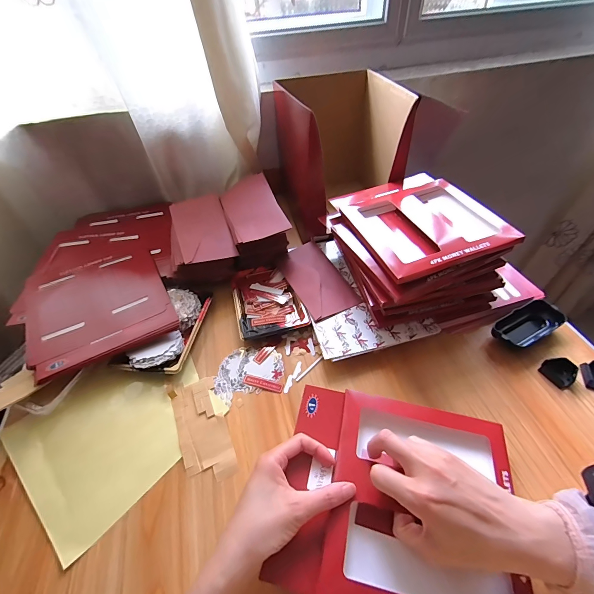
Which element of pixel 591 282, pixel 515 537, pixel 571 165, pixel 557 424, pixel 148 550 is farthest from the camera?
pixel 591 282

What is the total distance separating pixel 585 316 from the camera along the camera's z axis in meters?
1.357

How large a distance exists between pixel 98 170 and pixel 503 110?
1.319 metres

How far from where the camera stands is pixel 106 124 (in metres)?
0.628

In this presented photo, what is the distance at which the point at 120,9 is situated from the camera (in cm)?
49.4

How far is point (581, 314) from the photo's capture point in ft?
4.442

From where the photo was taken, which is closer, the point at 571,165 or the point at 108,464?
the point at 108,464

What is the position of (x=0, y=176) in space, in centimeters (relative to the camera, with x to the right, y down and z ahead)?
(-60.4, -24.4, 65.0)

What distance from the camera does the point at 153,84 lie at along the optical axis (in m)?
0.565

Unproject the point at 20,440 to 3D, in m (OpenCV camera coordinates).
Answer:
(-0.360, 0.187, 0.408)

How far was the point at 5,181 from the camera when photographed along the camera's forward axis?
661 millimetres

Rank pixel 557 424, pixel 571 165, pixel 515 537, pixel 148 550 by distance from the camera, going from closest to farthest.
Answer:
pixel 515 537
pixel 148 550
pixel 557 424
pixel 571 165

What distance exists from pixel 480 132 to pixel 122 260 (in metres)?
1.373

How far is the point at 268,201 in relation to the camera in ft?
1.951

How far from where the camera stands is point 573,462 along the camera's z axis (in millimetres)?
351

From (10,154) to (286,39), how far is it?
1.941ft

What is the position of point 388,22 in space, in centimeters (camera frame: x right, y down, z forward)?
(19.3, -57.9, 66.9)

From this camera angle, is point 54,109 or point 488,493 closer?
point 488,493

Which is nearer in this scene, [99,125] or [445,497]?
[445,497]

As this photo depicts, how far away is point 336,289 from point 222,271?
0.698 feet

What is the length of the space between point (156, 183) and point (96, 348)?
1.439 ft

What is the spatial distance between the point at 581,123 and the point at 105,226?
4.627 feet

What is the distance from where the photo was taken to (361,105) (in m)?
0.706
